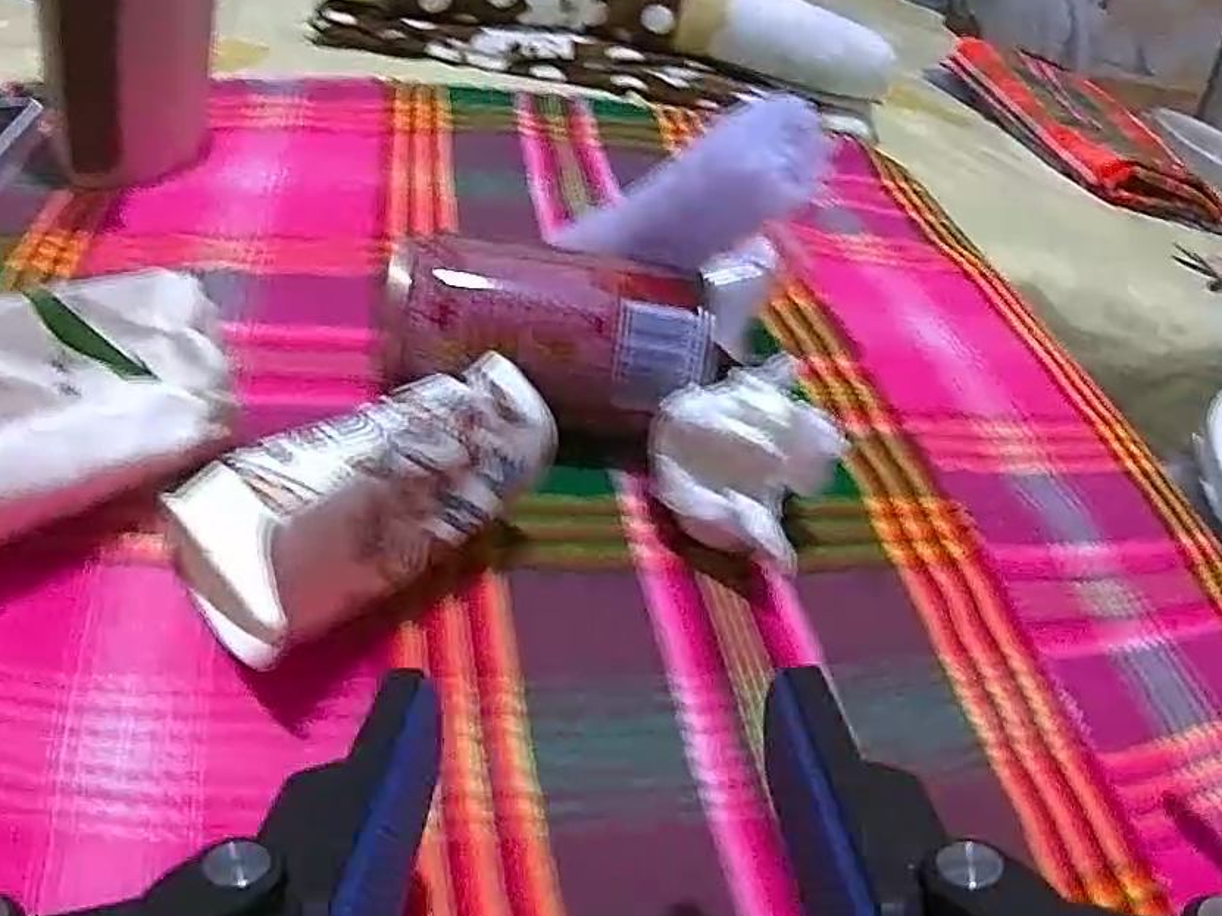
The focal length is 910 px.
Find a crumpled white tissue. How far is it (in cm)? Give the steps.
Pixel: (743, 460)
Edges: (701, 543), (782, 359)
Span in pixels = √((782 − 701)² + (543 − 359)²) = 201 px
Physical span ≈ 5.1 cm
Depth = focal length × physical span / span in pixels = 910 × 5.1 / 201 = 23.1 cm
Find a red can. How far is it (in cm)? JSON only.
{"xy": [552, 328], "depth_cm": 23.1}
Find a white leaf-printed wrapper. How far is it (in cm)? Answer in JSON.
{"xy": [66, 387], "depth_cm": 18.8}
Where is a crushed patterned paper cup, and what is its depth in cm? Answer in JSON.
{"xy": [361, 505], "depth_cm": 16.7}
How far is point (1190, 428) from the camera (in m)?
0.691
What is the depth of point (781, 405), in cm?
22.0
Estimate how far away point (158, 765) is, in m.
0.162
